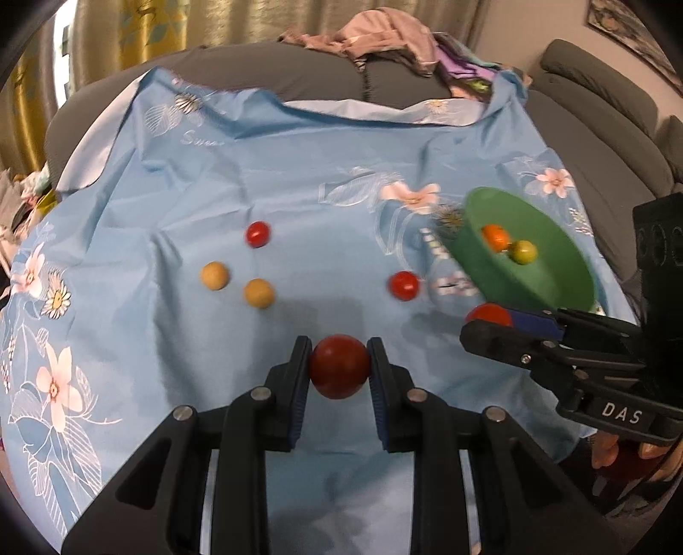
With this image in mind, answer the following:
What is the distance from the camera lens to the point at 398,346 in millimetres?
221

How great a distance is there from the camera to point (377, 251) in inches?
11.39

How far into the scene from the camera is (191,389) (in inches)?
6.28

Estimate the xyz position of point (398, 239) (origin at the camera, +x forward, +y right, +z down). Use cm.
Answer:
(29.3, 6.4, -4.5)

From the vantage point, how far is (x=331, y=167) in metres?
0.38

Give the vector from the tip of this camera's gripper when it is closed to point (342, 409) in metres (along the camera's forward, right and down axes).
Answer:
(0.050, 0.001, 0.063)

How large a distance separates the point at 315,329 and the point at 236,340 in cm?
6.8

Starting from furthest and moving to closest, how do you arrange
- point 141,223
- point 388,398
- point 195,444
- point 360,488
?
1. point 141,223
2. point 360,488
3. point 388,398
4. point 195,444

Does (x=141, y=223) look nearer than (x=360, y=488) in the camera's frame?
No

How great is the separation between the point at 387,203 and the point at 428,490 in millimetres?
298

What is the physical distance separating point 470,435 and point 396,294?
18.4 centimetres

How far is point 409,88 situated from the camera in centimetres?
51.4

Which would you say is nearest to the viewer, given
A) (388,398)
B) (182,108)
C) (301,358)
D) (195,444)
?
(195,444)

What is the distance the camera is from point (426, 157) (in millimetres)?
432

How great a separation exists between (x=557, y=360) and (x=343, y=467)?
0.14 meters

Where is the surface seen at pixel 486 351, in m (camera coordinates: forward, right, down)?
(0.113, 0.072, 0.036)

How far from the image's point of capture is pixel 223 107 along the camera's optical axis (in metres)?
0.36

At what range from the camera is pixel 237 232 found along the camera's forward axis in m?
0.26

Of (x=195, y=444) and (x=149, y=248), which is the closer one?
(x=195, y=444)

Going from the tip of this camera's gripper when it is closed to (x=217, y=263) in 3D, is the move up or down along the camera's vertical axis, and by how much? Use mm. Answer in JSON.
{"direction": "up", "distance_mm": 49}

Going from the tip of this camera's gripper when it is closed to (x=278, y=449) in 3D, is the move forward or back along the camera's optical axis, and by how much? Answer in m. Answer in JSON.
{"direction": "back", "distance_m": 0.067}

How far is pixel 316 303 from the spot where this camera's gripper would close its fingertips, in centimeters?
11.0

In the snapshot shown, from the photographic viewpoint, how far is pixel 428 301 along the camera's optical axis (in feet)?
0.83

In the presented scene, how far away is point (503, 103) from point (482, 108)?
7.9 centimetres

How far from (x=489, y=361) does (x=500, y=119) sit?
28.30 inches

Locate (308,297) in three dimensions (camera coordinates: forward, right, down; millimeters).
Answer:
(239, -31, 17)
